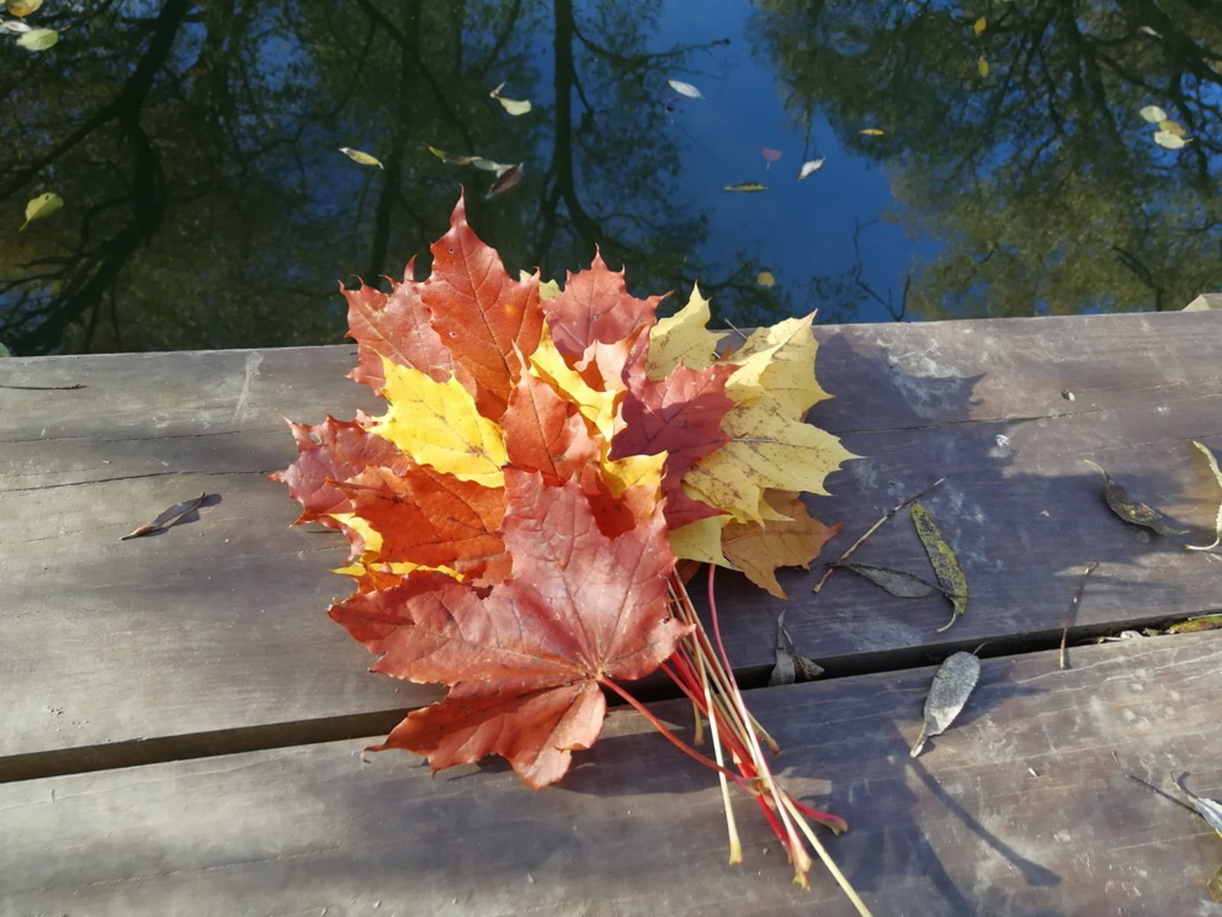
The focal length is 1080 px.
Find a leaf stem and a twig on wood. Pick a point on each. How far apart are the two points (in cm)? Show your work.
Leaf stem: at (667, 731), depth ≈ 39.8 cm
Twig on wood: at (871, 532), depth ≈ 48.6 cm
Gap in the image plane ≈ 11.8 cm
Depth gap = 48.6 − 39.8 = 8.8 cm
Total distance = √(gap in the image plane² + depth gap²) = √(11.8² + 8.8²) = 14.7 cm
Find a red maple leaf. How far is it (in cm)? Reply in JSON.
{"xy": [527, 633], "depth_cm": 38.0}
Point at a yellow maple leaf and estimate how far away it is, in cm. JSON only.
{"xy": [764, 460], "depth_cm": 44.3}
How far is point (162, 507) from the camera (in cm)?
47.4
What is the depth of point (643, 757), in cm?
40.6
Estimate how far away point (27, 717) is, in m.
0.41
